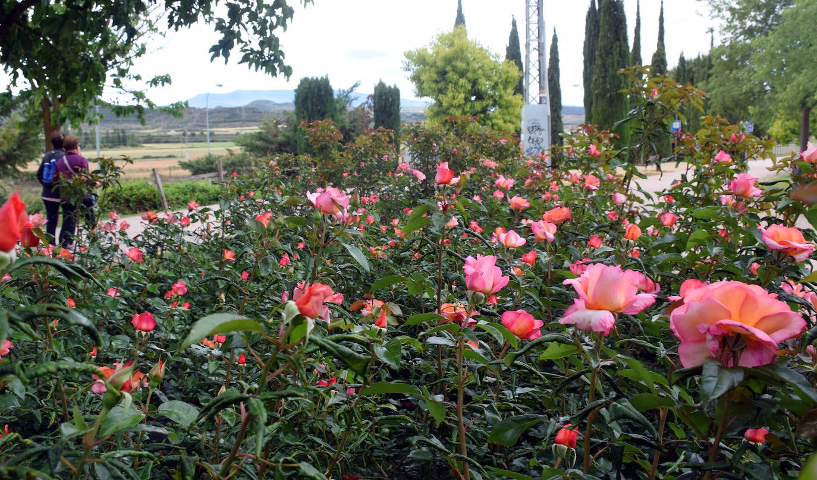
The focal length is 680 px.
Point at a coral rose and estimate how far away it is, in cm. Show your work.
Location: (731, 323)
Edge pixels: (669, 322), (805, 327)
Size in the image = √((805 − 669)² + (327 − 322)²) = 136 px
Real size ≈ 11.0 cm
Distance = focal length × real size / size in the image = 680 × 11.0 / 136 = 55.0 cm
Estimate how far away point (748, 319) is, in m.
0.554
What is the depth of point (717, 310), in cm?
55.3
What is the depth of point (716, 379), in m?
0.553
